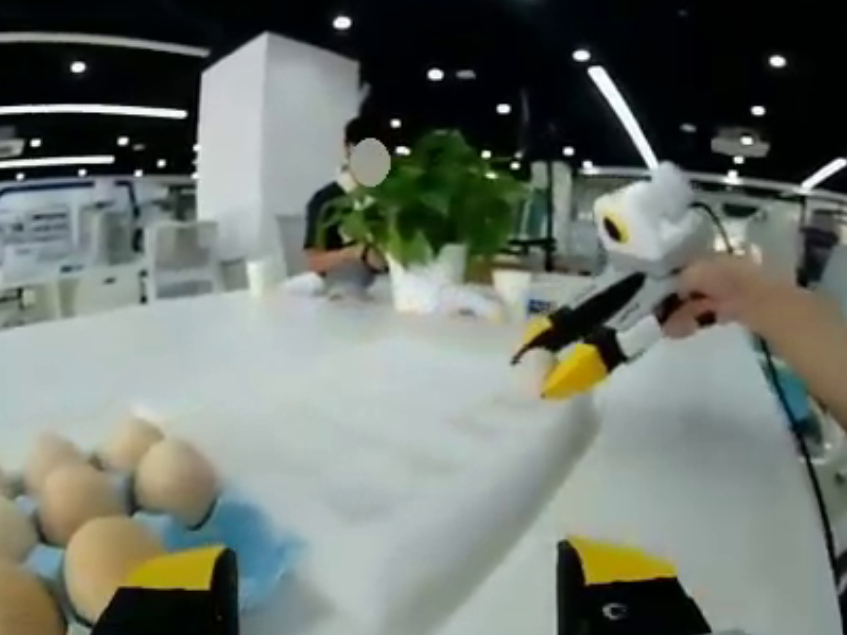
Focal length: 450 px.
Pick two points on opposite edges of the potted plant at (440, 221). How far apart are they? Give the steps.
True span ≈ 22.9 cm
Opposite edges: (392, 162), (471, 260)
Span in pixels = √((471 - 392)² + (260 - 162)²) = 126 px
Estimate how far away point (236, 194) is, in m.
3.371
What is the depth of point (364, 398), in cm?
33.0
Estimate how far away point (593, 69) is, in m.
3.559
